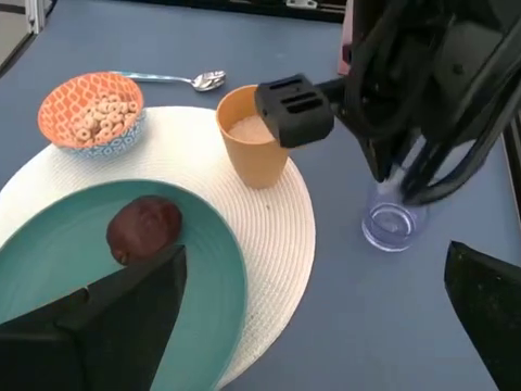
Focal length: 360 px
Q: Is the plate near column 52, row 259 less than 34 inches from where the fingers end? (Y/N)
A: Y.
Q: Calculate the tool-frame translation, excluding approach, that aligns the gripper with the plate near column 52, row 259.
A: Left 9.7 inches, down 5.1 inches.
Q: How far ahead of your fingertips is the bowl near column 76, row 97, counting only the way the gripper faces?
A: Around 14.1 inches.
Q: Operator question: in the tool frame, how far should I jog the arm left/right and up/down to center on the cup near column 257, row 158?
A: Left 1.3 inches, down 1.1 inches.
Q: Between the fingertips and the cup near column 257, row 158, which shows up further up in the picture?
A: The cup near column 257, row 158.
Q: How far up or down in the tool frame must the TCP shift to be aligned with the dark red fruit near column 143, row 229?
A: Down 3.2 inches.
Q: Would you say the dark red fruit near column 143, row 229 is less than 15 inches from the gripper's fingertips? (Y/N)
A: Y.
